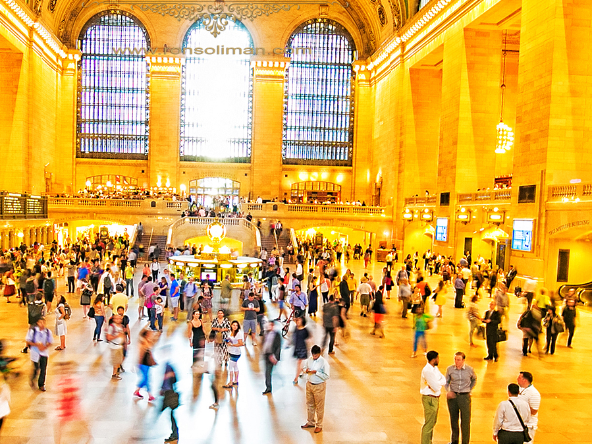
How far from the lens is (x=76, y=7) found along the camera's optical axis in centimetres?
4274

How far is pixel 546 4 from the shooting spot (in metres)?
22.2

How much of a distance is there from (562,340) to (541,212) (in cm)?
833

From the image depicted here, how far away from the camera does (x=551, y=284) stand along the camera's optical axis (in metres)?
21.0

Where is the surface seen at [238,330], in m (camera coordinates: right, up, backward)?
(-0.90, -1.66, -9.13)

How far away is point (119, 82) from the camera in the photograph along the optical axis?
151 feet

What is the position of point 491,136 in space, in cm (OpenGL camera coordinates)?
(891, 388, -2980)

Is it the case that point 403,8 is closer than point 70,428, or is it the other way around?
point 70,428

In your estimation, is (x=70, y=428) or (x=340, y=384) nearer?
(x=70, y=428)

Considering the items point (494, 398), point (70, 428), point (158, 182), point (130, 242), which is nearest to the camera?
point (70, 428)

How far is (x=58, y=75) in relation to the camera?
41667mm

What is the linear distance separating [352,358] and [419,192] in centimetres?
2658

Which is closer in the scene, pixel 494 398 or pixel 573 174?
pixel 494 398

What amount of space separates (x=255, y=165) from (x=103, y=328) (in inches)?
1412

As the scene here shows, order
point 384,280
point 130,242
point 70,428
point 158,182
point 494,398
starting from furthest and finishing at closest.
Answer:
point 158,182 > point 130,242 > point 384,280 > point 494,398 > point 70,428

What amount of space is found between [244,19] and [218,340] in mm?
40486

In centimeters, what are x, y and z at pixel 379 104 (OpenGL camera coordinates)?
(562, 813, -4416)

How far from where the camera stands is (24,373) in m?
9.42

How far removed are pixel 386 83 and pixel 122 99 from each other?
19682mm

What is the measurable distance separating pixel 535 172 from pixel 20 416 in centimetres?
1911

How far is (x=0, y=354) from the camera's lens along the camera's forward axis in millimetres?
6998

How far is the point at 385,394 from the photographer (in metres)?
9.21

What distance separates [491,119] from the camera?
2987cm
